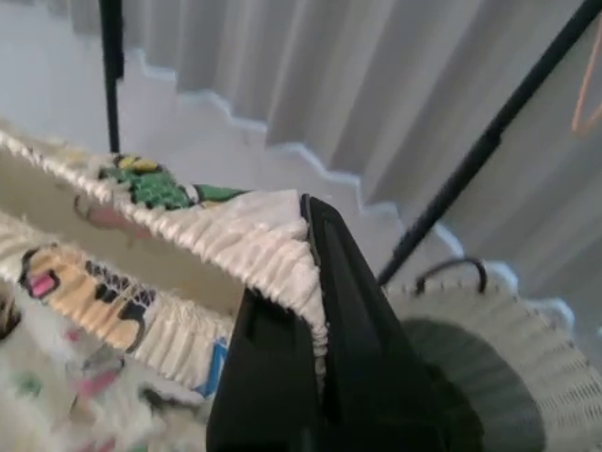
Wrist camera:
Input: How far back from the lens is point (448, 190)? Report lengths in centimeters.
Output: It's 70.2 cm away.
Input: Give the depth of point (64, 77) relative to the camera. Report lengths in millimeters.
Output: About 1542 mm from the camera.
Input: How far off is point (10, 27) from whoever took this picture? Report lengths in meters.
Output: The depth is 1.617 m.
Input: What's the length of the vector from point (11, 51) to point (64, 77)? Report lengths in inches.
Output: roughly 9.4 in
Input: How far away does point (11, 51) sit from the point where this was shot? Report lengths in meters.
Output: About 1.543 m from the camera.
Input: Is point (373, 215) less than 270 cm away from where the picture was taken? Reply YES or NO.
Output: YES
